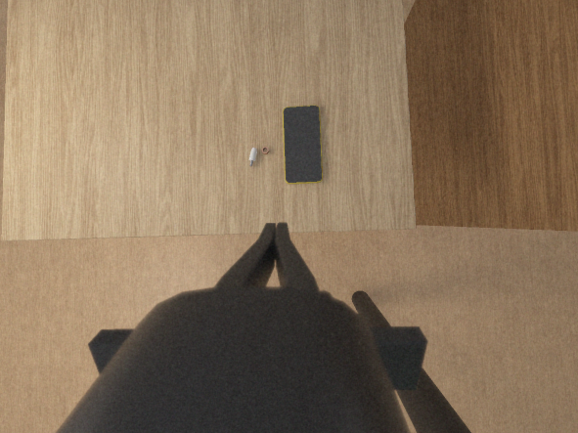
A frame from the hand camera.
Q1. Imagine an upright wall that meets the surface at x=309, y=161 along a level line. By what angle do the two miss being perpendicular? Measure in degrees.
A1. 0

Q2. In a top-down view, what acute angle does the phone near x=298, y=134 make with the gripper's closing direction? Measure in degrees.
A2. 89

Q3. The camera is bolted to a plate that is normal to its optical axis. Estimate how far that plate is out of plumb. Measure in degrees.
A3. 85

